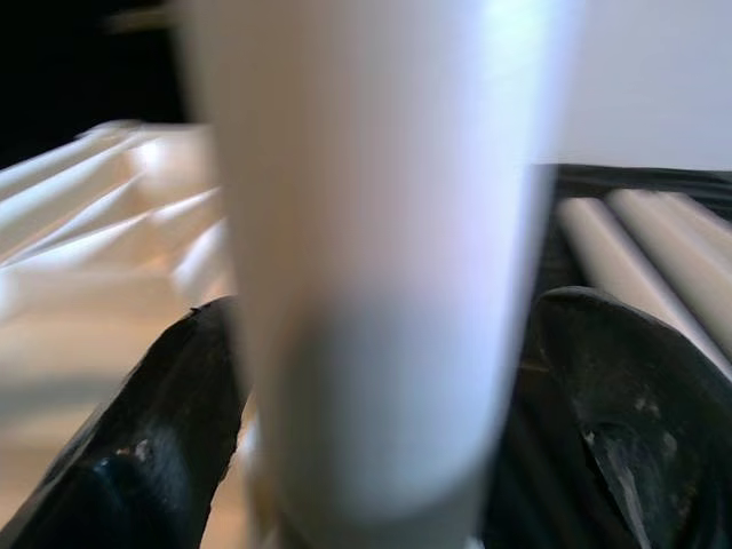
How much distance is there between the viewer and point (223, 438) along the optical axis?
2.90 inches

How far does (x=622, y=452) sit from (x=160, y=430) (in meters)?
0.07

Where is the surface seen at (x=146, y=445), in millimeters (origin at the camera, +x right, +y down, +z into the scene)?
(-29, 23, 60)

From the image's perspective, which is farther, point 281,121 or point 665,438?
point 665,438

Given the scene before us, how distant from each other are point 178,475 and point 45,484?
0.61 inches

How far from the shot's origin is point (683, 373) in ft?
0.20

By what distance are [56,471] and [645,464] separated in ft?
0.26

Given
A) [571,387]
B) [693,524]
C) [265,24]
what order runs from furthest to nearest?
[571,387] > [693,524] > [265,24]

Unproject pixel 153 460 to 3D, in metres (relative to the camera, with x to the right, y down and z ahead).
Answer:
(-0.028, 0.025, 0.061)

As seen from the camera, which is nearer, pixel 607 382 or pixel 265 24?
pixel 265 24

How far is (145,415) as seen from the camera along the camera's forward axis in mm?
62

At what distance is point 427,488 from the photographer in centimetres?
6.7

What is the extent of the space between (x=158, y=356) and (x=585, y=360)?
2.81 inches

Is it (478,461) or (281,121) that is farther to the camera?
(478,461)

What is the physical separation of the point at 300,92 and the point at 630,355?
0.208ft

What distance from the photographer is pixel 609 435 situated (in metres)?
0.07

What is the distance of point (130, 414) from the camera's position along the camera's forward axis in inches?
2.41

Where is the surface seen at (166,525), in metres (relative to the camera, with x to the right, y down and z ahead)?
(-0.027, 0.035, 0.062)

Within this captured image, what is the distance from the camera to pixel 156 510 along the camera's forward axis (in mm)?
61

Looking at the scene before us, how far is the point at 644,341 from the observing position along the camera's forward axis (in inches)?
2.73

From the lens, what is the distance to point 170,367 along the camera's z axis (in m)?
0.07

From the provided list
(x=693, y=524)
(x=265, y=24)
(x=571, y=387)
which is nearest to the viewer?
(x=265, y=24)

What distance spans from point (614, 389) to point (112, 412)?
75mm
